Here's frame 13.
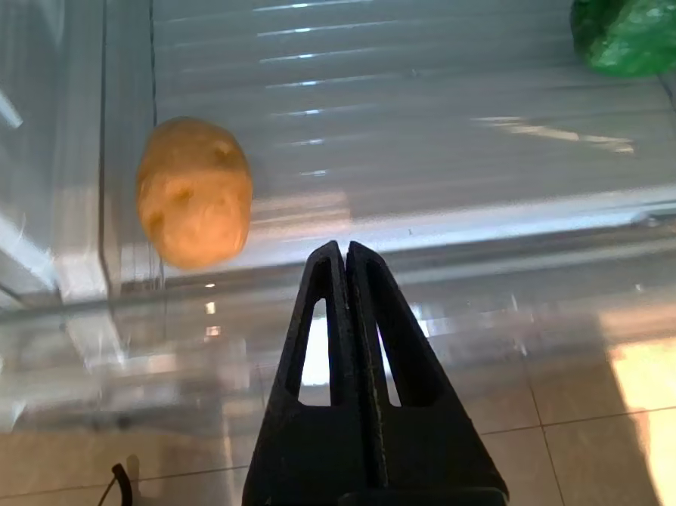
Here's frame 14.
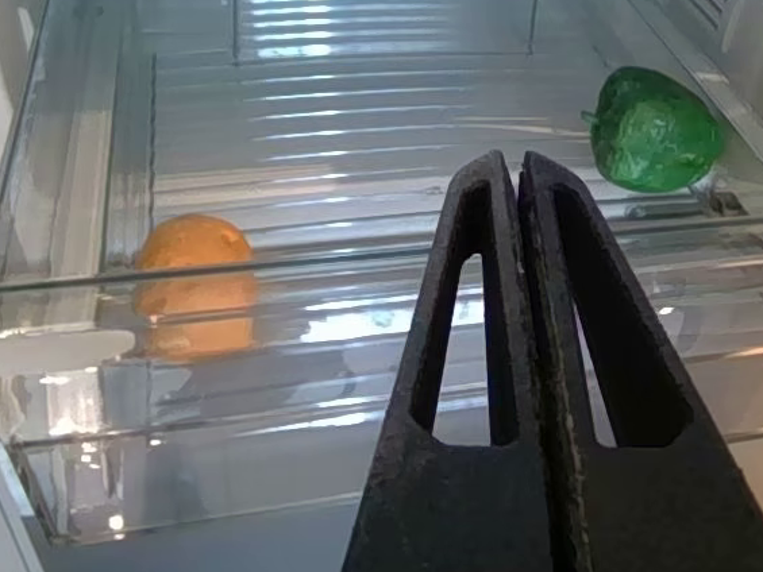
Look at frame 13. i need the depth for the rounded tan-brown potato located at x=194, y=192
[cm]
25.8 cm
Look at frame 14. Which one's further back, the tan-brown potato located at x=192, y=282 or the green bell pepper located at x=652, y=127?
The green bell pepper
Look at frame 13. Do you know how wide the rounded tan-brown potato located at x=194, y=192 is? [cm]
6.2 cm
